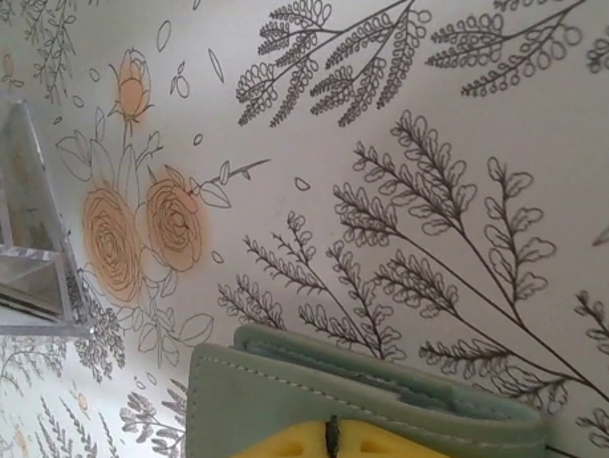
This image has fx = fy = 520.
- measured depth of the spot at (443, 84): 8.3 centimetres
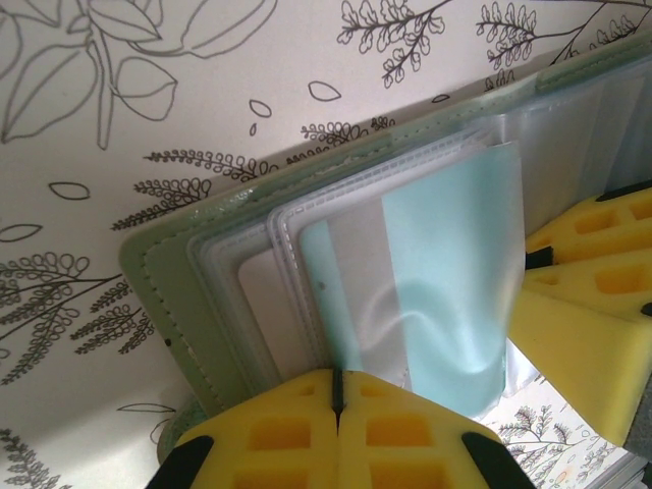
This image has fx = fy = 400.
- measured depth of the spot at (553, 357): 9.4 centimetres
